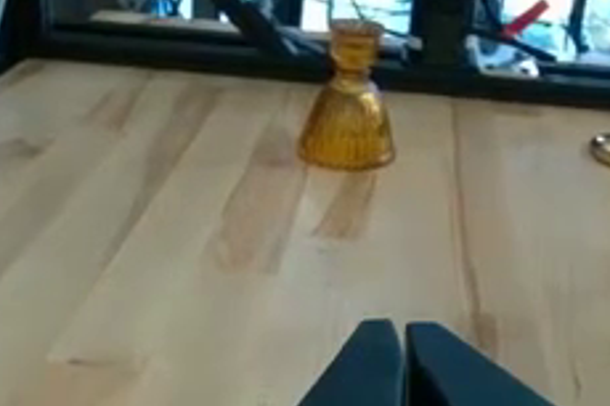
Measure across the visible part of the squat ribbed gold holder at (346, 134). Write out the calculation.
True size ~ 9.7 cm
Edge pixels: (346, 22), (346, 168)
Apparent size = 168 - 22 = 146 px
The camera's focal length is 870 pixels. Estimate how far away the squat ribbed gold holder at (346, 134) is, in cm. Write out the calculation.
Depth = focal length * true size / apparent size = 870 * 9.7 / 146 = 57.8 cm
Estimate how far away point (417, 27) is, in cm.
74.0
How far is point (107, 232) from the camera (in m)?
0.48
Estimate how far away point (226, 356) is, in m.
0.38
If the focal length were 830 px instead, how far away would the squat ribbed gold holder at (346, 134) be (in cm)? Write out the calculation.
Depth = focal length * true size / apparent size = 830 * 9.7 / 146 = 55.1 cm
